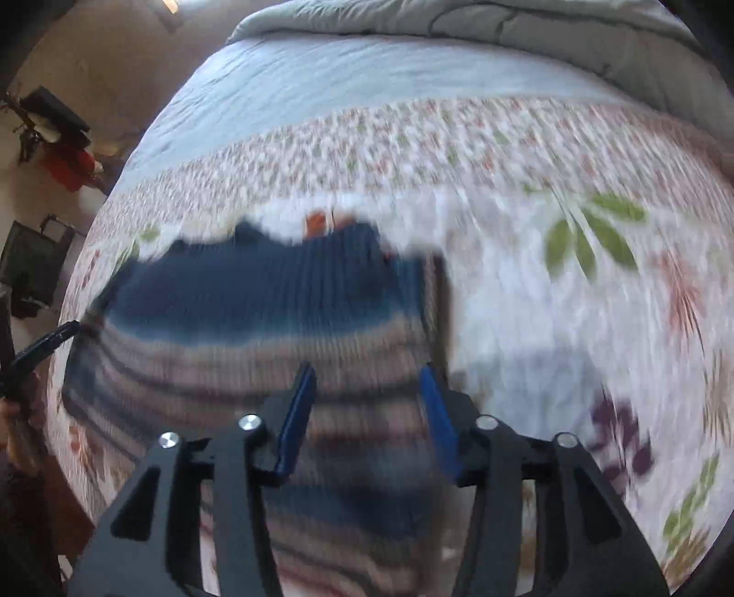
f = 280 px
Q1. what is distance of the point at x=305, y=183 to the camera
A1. approximately 27.0 centimetres

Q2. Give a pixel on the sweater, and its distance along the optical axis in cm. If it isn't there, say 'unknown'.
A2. x=257, y=312, 19.5 centimetres

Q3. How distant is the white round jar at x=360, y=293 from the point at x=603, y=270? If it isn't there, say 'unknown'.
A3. unknown

